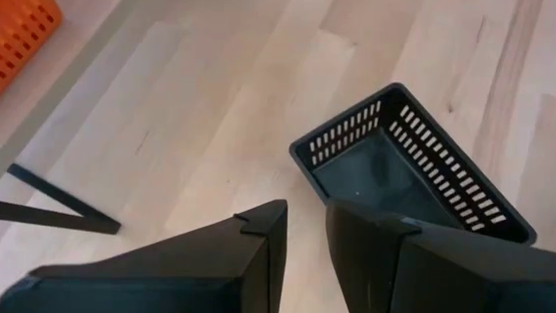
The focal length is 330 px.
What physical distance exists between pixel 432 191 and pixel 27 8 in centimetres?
32.4

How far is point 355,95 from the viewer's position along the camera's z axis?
34.3 centimetres

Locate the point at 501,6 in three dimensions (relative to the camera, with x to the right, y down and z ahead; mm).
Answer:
(255, -171, 373)

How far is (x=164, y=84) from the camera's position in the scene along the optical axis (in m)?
0.366

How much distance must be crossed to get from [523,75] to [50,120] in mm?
513

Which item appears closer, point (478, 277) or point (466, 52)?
point (478, 277)

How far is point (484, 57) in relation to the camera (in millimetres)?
349

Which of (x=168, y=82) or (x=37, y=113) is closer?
(x=37, y=113)

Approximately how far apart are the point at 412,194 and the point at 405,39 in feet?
0.585

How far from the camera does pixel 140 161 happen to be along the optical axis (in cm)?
33.3

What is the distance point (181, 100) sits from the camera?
14.03 inches

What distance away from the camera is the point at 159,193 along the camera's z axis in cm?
31.9

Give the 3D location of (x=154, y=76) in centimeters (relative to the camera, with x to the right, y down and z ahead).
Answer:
(-14.2, -9.2, 37.1)

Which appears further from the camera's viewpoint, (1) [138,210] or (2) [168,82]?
(2) [168,82]

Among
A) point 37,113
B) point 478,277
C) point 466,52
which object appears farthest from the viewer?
point 466,52

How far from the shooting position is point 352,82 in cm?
34.9

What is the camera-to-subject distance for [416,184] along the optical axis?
0.993 feet

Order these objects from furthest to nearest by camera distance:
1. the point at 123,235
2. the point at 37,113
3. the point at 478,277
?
1. the point at 123,235
2. the point at 37,113
3. the point at 478,277

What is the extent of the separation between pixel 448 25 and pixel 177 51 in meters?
0.311

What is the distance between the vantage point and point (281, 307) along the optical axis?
27.3 cm

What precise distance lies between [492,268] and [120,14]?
9.65 inches

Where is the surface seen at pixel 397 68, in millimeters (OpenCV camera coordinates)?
(128, -94, 352)

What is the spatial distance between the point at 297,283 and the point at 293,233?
4.3 centimetres
